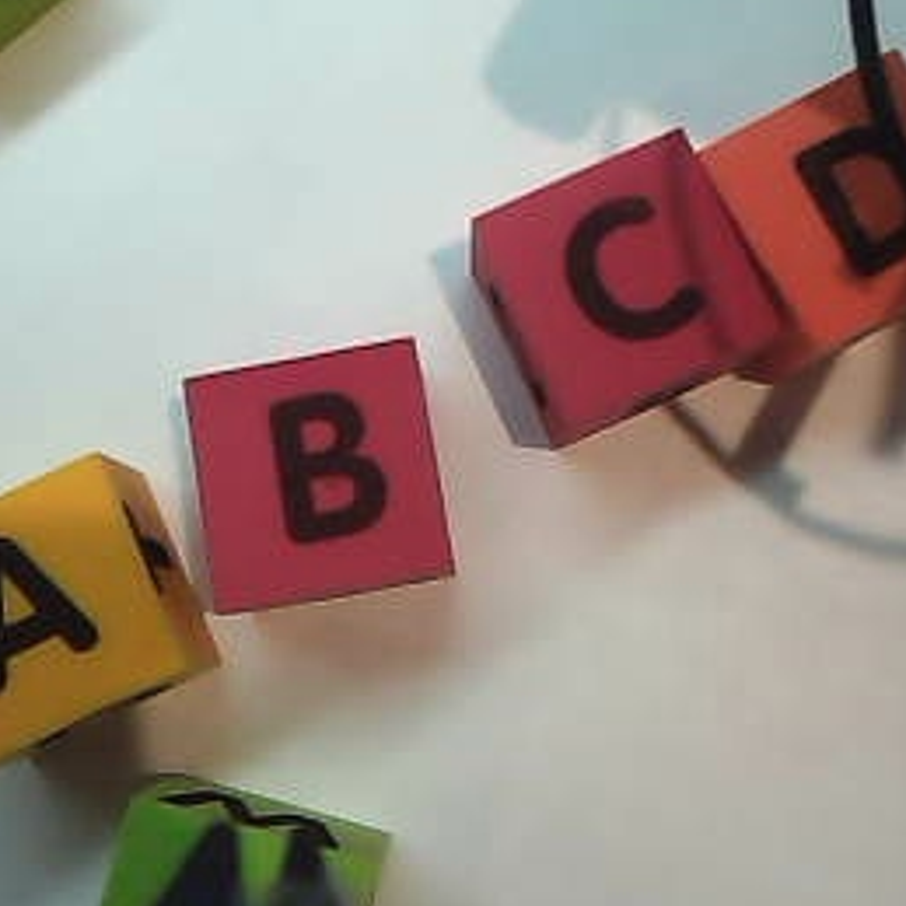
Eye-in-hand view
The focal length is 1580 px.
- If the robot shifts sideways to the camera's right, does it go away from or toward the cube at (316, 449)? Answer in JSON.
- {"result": "away from"}
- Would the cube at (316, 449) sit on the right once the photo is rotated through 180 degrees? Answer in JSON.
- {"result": "yes"}
